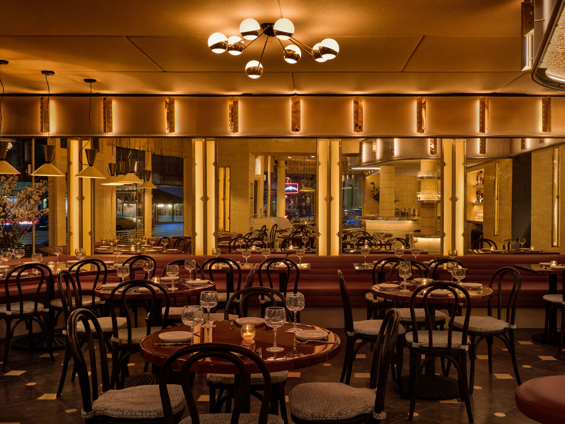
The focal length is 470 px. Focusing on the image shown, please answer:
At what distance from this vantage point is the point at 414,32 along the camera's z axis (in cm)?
471

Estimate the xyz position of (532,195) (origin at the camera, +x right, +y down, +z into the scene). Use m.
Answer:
(4.93, -0.33, 8.95)

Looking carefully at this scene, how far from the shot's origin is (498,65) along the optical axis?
5.66 meters

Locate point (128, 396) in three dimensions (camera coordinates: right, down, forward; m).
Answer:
(-0.82, 0.99, 2.61)

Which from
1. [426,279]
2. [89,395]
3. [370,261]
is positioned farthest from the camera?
[370,261]

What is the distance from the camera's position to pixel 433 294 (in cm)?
394

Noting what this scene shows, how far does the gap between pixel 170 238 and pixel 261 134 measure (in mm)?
2705

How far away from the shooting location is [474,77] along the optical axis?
6.24 metres

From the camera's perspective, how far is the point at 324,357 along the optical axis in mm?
2434

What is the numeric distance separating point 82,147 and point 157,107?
4.76 ft

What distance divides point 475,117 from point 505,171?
3.55 meters

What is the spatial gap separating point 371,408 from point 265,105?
229 inches

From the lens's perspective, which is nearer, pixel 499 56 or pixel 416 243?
pixel 499 56

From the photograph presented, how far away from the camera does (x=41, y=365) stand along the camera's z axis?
198 inches

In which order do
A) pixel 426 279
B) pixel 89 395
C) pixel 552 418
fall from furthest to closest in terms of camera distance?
pixel 426 279 > pixel 89 395 > pixel 552 418

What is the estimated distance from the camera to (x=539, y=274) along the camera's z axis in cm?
573

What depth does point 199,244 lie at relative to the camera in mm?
7986

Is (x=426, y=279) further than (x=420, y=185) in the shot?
No

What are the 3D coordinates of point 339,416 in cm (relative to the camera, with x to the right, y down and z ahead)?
(28, 102, 234)

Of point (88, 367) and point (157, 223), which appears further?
point (157, 223)

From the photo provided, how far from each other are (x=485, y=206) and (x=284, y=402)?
1013 centimetres

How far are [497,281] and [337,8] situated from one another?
5.09m

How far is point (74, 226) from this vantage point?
8076mm
